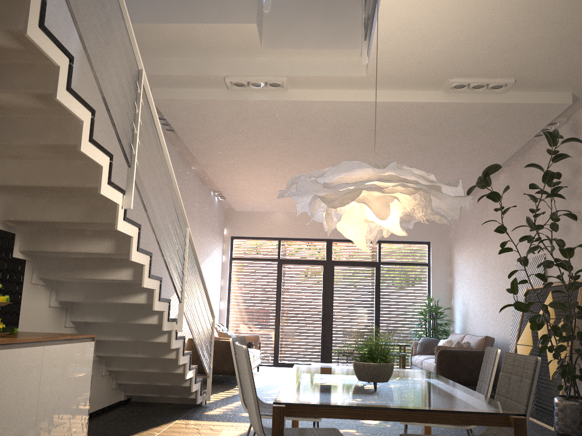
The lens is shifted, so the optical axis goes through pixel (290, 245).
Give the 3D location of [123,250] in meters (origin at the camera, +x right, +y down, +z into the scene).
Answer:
(-1.22, 0.04, 3.64)

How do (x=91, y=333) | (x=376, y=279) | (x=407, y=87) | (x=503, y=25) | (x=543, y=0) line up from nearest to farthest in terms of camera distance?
(x=543, y=0), (x=503, y=25), (x=91, y=333), (x=407, y=87), (x=376, y=279)

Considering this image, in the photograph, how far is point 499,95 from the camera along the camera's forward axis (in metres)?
5.38

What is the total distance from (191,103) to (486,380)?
13.9ft

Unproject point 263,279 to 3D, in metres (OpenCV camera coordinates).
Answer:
(-0.63, 0.77, 11.55)

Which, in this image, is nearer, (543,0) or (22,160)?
(22,160)

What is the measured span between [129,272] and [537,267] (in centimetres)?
396

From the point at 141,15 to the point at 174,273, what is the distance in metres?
2.46

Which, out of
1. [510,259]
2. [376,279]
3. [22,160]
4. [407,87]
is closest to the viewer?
[22,160]

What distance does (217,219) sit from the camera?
35.6 feet

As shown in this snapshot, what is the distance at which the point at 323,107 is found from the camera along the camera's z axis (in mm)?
5654

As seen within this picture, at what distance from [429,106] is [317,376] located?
365 centimetres

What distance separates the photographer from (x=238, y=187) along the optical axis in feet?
30.3

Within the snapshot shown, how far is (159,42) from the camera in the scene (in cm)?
504

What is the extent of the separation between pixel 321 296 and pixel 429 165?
473cm

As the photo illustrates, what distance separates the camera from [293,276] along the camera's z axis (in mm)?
11518

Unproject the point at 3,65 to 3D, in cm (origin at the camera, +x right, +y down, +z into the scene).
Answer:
(-150, -94, 261)

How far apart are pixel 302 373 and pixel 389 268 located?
28.1 feet

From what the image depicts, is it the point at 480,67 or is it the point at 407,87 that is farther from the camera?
the point at 407,87

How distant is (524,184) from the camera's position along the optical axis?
23.8 ft

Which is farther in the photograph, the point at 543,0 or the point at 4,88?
the point at 543,0

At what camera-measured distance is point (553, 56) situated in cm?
465

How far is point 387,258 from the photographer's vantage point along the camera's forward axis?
1147 cm
